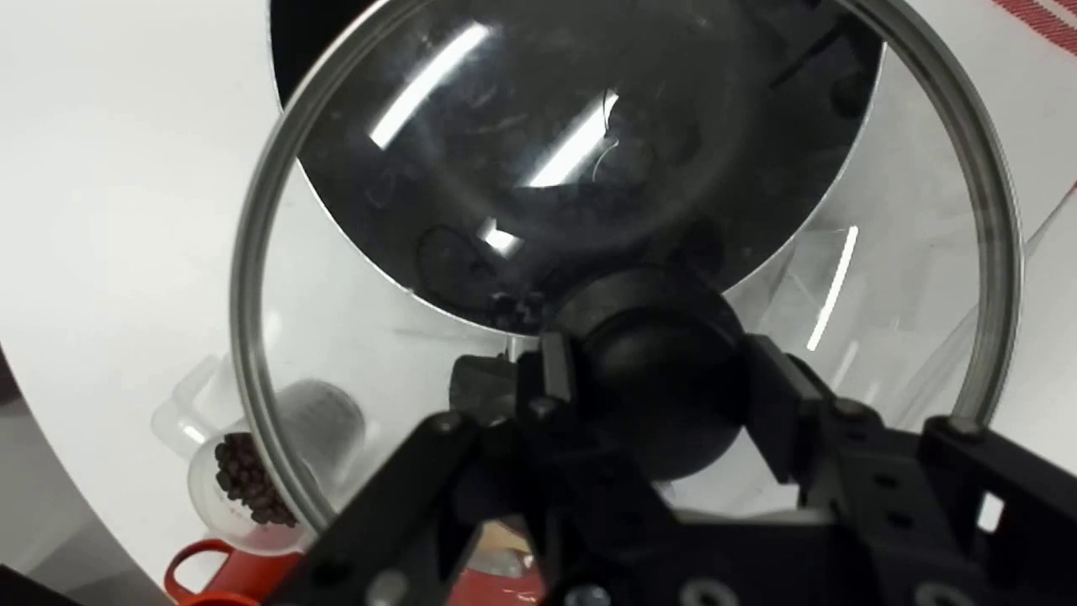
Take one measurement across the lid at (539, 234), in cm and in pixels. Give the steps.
True span ≈ 24.2 cm
Edges: (232, 285), (1001, 158)
Apparent span = √((1001 − 232)² + (285 − 158)²) = 779 px
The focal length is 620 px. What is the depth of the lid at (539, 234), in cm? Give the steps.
Distance = focal length × true span / apparent span = 620 × 24.2 / 779 = 19.3 cm
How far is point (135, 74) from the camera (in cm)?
37.8
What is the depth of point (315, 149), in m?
0.194
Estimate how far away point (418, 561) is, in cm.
9.4
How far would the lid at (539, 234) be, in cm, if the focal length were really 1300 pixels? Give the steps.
Distance = focal length × true span / apparent span = 1300 × 24.2 / 779 = 40.4 cm
